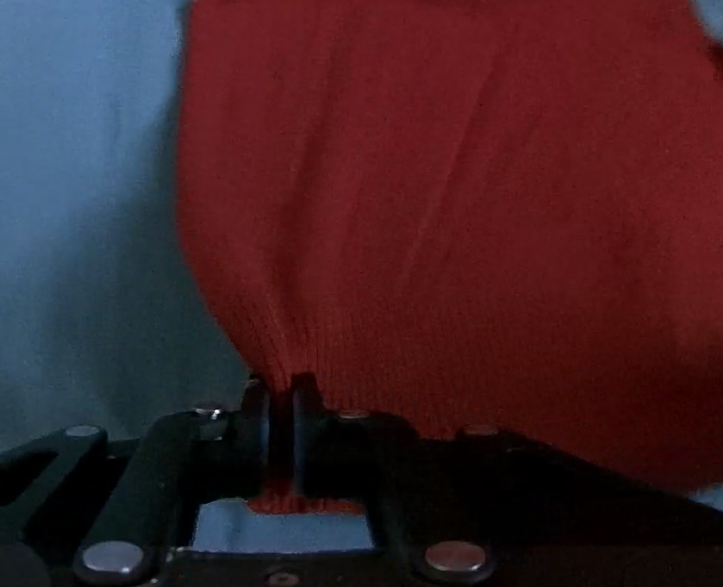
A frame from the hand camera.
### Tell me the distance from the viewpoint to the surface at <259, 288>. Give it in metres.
It's 0.223 m away.

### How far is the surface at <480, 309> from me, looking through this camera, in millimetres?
Depth: 239 mm.

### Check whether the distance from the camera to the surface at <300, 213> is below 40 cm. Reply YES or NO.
YES

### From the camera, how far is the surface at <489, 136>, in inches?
Somewhere near 11.1 in.

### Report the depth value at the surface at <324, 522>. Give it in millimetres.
The camera is 187 mm from the surface at <324, 522>.

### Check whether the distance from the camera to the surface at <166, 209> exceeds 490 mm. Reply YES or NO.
NO

